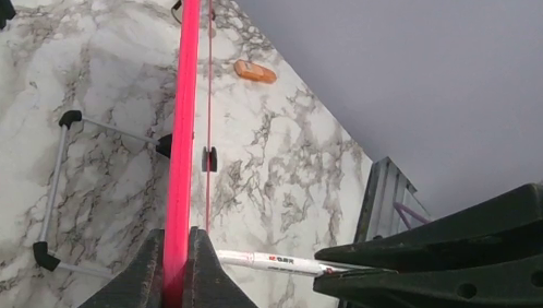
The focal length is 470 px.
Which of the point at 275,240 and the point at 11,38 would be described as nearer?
the point at 11,38

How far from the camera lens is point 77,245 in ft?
1.204

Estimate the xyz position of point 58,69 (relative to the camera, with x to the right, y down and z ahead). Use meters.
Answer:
(-0.210, -0.084, 0.444)

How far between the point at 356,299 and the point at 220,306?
0.222 m

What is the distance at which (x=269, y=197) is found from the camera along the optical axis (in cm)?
59.5

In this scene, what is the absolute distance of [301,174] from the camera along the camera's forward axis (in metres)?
0.680

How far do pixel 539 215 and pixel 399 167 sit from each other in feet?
2.209

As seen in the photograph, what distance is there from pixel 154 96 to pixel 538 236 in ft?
1.308

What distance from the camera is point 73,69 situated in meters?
0.459

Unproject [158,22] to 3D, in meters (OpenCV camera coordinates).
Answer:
(-0.148, -0.171, 0.609)

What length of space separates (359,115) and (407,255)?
621 mm

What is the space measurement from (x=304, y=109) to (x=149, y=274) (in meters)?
0.700

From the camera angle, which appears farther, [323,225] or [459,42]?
[459,42]

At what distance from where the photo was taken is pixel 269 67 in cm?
77.2

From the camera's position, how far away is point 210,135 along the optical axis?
55.7cm

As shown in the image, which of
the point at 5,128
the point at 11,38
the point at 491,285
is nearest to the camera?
the point at 491,285

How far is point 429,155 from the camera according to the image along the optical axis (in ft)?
2.909

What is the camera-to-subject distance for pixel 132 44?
549 mm

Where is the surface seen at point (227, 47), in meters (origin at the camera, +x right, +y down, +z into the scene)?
(-0.068, -0.157, 0.707)

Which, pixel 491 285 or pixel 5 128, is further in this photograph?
pixel 5 128

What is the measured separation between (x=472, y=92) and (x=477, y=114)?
4.0 centimetres

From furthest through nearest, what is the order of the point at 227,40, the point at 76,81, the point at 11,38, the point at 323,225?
the point at 227,40 → the point at 323,225 → the point at 76,81 → the point at 11,38

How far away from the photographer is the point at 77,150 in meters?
0.414
